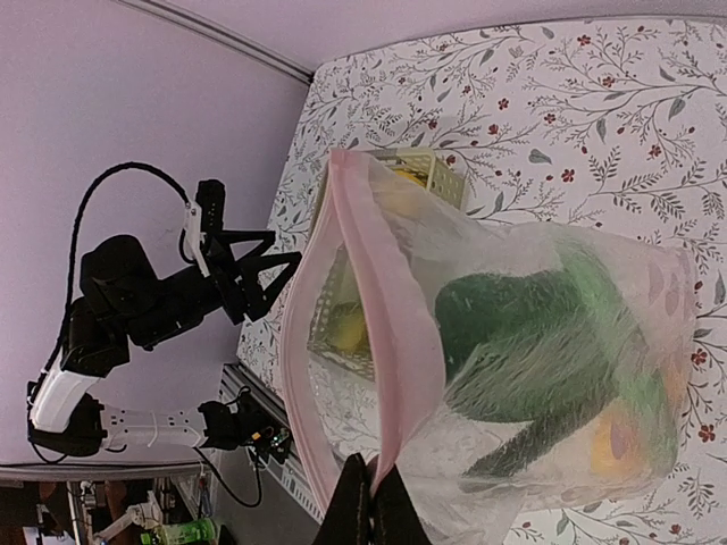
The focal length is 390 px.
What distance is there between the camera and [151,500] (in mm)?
1178

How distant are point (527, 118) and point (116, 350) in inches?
21.61

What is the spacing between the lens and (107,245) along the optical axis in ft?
1.019

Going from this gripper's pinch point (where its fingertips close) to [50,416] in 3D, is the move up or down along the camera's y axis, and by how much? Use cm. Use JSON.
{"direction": "down", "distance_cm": 14.2}

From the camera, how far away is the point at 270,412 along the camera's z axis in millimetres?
723

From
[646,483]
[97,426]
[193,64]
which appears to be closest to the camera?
[646,483]

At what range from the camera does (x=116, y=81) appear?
0.586 metres

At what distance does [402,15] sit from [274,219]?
0.489 meters

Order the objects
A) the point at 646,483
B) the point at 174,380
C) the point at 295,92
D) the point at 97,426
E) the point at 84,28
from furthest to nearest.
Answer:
1. the point at 295,92
2. the point at 174,380
3. the point at 84,28
4. the point at 97,426
5. the point at 646,483

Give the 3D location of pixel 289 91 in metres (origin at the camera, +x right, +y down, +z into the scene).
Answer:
(-0.184, -0.430, 0.853)

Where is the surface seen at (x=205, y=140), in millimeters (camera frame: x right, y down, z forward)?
(-343, -277, 747)

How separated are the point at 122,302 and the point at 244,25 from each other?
65.5 cm

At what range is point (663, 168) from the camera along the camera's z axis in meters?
0.311

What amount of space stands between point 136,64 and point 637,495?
102.3cm

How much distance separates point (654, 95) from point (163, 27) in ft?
2.811

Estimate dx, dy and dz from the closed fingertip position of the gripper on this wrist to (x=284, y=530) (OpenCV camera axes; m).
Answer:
(-0.164, 0.470, 0.551)

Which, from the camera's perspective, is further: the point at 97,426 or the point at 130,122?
the point at 130,122

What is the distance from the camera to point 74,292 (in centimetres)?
61.1

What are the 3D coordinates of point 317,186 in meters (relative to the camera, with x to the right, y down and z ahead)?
(-0.092, -0.159, 0.723)

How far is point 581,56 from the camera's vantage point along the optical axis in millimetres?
385

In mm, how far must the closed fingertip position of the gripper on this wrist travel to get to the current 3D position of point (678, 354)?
336

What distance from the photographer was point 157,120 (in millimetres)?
667

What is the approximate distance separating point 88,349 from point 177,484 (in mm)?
1053

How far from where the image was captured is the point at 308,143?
77.5 centimetres

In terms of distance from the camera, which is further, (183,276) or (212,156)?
(212,156)

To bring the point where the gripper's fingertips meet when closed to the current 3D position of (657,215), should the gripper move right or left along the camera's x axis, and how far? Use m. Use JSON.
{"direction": "right", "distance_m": 0.295}

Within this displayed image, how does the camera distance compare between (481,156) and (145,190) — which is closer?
(481,156)
